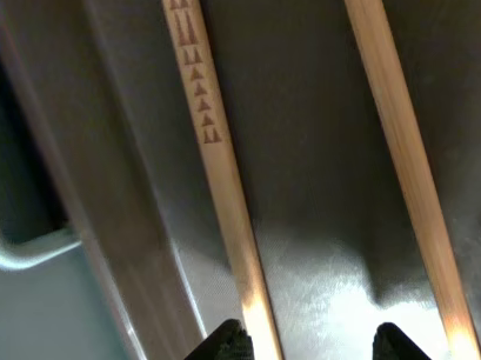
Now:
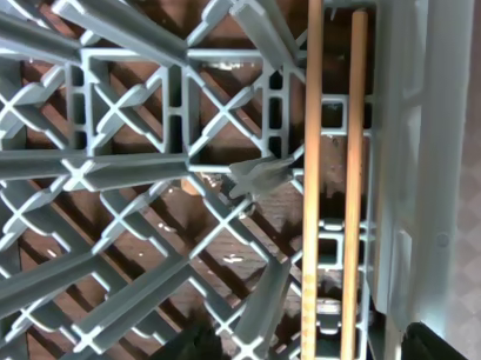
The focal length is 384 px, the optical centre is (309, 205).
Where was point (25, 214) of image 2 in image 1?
out of view
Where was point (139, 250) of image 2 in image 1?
out of view
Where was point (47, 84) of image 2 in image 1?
out of view
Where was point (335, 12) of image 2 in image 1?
out of view
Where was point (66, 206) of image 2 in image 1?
out of view
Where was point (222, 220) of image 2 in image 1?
out of view
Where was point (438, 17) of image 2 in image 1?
out of view
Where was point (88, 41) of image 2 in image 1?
out of view
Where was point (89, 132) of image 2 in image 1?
out of view
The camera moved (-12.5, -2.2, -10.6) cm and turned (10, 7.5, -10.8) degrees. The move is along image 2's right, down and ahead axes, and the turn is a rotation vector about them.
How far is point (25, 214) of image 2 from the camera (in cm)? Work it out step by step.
Match in image 1: out of view, so can't triangulate
Depth by eye ≈ 19.1 cm
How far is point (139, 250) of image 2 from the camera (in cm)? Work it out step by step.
Match in image 1: out of view, so can't triangulate
Depth by eye ≈ 21.3 cm
